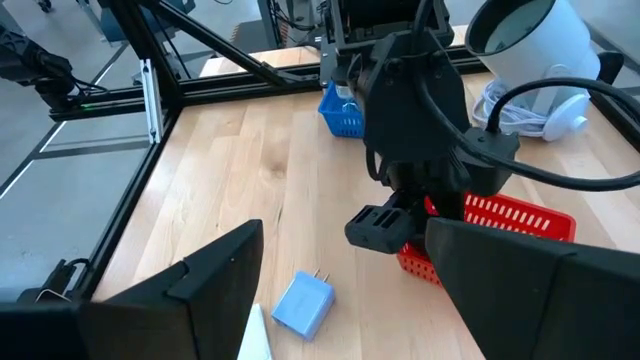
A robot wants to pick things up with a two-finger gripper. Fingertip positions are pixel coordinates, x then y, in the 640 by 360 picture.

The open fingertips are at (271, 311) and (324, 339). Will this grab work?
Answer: Yes

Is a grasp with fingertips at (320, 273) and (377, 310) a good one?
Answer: No

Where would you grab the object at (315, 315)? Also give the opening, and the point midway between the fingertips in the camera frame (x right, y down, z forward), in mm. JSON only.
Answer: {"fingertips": [[274, 292], [339, 330]], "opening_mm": 84, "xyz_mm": [-14, 141, 346]}

